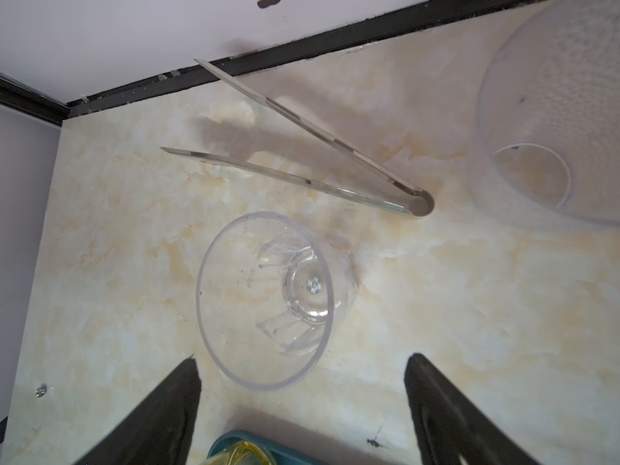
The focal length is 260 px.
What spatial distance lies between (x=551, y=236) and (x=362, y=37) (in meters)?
0.211

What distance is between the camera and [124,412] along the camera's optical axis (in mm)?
293

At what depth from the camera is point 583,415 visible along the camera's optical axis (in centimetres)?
15.1

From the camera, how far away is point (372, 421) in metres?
0.193

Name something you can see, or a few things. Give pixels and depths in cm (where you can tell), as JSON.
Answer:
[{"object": "frosted glass", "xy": [585, 120]}, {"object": "desk", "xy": [484, 322], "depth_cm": 17.3}, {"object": "clear glass", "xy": [266, 297]}]

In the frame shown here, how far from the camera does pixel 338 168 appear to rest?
0.723 feet

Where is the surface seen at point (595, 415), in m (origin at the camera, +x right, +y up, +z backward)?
(0.156, -0.093, -0.150)

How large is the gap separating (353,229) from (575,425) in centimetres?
16.4

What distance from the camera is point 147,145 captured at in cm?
33.5

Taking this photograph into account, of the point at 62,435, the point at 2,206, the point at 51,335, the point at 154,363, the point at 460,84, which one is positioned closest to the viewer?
the point at 460,84

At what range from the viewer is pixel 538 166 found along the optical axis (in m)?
0.171

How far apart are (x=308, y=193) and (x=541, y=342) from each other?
183 millimetres

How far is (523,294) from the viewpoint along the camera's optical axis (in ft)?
0.548

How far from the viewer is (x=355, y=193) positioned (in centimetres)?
21.4

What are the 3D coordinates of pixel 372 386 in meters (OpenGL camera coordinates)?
(0.045, -0.105, -0.195)

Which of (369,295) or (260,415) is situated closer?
(369,295)

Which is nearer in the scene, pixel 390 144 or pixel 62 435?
pixel 390 144

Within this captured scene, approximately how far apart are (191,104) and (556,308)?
1.238ft
